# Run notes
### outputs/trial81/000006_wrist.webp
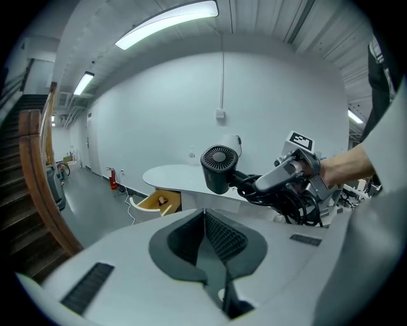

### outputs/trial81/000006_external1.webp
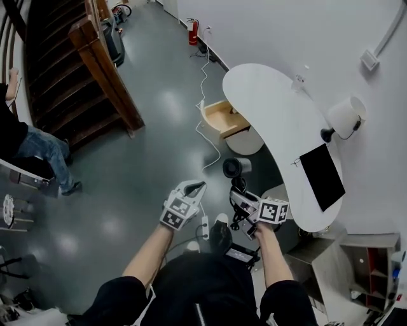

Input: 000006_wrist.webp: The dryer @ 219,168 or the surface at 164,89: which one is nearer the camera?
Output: The dryer @ 219,168
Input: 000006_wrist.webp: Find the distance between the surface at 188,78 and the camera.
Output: 91.0 cm
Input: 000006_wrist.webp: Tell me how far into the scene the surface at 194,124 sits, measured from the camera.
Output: 101.1 cm
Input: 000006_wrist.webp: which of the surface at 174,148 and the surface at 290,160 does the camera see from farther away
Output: The surface at 174,148
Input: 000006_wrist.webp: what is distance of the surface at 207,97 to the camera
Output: 91.5 cm
